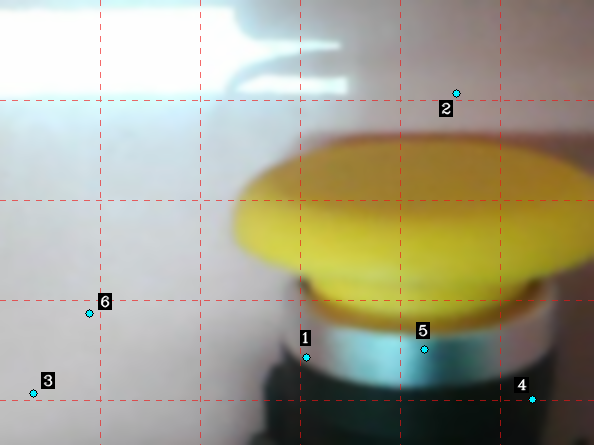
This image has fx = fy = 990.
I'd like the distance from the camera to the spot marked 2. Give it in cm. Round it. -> about 12 centimeters
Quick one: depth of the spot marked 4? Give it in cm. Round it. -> about 10 centimeters
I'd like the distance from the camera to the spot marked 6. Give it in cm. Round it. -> about 13 centimeters
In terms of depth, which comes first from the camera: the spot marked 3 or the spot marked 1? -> the spot marked 1
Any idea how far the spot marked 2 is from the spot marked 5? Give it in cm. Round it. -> about 4 centimeters
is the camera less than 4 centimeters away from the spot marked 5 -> no
